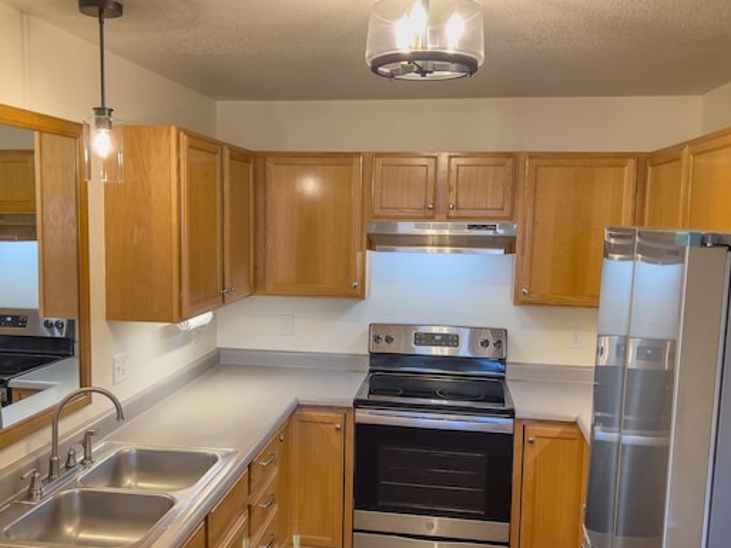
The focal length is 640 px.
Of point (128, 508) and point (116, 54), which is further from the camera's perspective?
point (116, 54)

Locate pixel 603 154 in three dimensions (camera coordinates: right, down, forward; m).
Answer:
(1.14, -0.57, 3.11)

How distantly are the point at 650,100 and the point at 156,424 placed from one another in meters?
2.86

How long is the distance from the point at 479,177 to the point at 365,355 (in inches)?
46.7

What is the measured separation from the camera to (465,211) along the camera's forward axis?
320 centimetres

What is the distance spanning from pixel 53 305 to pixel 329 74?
152cm

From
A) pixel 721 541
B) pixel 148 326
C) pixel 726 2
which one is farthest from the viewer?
pixel 148 326

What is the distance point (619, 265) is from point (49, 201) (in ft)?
6.01

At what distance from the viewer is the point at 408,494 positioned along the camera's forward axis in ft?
9.93

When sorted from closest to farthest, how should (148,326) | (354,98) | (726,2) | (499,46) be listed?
(726,2), (499,46), (148,326), (354,98)

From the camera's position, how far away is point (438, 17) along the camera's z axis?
1.54 meters

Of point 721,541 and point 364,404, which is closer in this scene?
point 721,541

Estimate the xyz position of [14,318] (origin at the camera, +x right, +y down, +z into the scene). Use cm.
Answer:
(-110, 14, 198)

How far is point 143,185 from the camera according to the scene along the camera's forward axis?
2.41 metres

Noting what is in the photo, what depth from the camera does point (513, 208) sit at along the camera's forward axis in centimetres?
318

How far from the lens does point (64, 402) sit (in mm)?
1989

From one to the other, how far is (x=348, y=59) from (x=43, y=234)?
4.35ft

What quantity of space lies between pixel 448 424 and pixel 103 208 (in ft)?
5.77

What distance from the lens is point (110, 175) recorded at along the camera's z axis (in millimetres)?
2187

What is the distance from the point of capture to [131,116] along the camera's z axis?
8.74 ft

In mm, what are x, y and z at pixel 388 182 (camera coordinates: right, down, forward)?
(114, -459, 3236)

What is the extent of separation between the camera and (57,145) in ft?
7.12

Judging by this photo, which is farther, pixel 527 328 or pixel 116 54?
pixel 527 328
